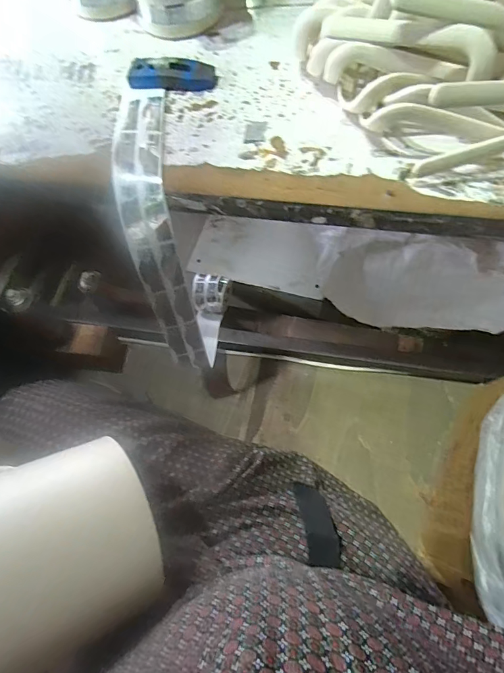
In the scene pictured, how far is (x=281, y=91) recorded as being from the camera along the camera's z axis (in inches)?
23.71

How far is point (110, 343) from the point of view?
0.958 meters

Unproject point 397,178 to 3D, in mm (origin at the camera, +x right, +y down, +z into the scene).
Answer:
(192, -210, 513)

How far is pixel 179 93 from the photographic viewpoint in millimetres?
617

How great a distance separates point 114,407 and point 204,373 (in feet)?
1.641

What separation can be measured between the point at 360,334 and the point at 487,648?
0.808 m

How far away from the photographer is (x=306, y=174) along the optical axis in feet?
1.719

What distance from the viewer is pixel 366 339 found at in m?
1.012

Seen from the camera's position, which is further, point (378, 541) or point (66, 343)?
point (66, 343)

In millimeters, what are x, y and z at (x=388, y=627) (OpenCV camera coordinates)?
(79, 168, 224)

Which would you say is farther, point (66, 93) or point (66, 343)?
point (66, 343)

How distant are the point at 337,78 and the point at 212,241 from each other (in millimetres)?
616

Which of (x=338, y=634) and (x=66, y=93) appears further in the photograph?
(x=66, y=93)

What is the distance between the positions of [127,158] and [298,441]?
0.677m

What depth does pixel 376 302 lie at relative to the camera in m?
0.809

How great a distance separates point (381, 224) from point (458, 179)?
10.7 cm

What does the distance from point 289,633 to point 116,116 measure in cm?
66.2

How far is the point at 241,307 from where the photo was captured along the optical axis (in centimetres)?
105.7

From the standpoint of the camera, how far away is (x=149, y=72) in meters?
0.615

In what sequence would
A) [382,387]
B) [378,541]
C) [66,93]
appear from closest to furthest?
[378,541] → [66,93] → [382,387]

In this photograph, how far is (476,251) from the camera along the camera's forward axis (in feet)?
2.197

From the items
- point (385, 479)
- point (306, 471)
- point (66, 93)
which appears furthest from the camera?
point (385, 479)

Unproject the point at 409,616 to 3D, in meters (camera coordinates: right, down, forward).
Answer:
(0.109, 0.194, 0.269)
